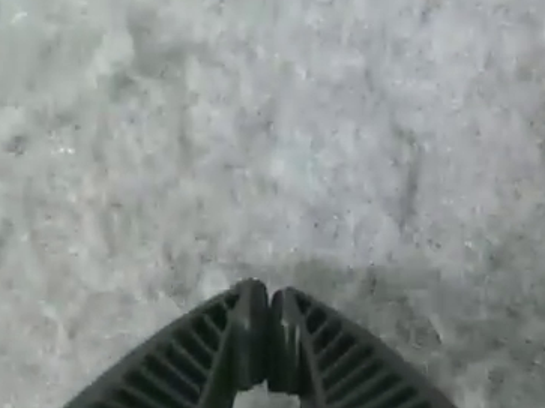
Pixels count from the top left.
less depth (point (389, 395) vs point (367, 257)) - point (389, 395)
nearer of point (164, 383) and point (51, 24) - point (164, 383)
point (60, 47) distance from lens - 161 millimeters
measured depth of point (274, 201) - 156 millimeters
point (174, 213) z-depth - 157 millimeters
